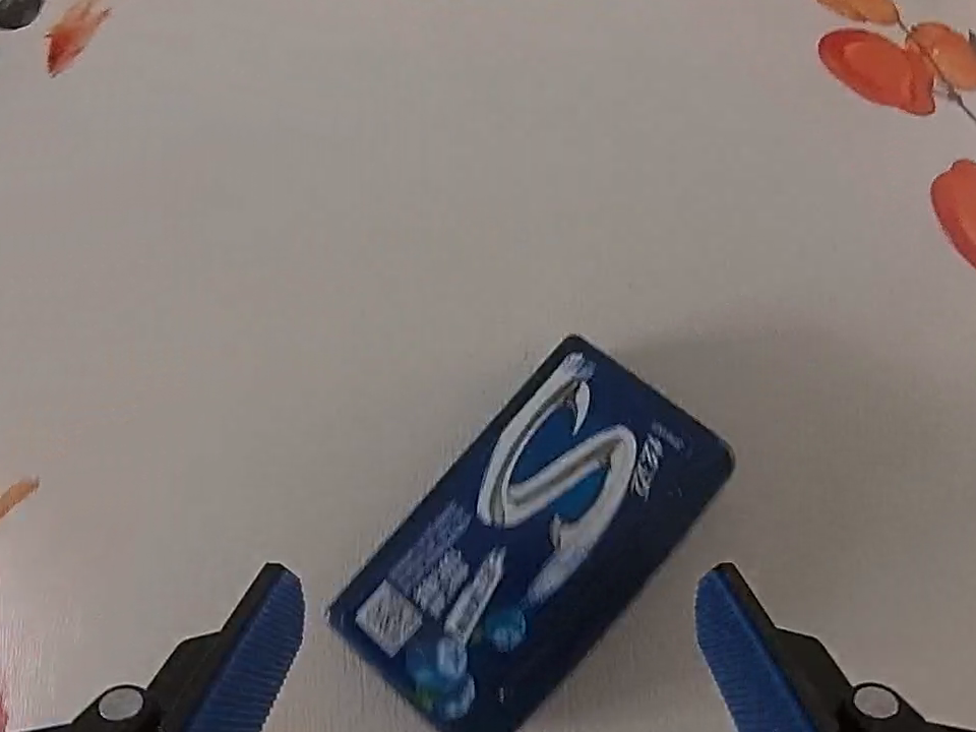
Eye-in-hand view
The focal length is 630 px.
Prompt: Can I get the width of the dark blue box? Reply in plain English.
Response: That'd be about 4.8 cm.

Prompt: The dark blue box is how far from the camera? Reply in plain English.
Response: The depth is 13.2 cm.

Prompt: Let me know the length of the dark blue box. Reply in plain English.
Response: Maybe 8.7 cm.

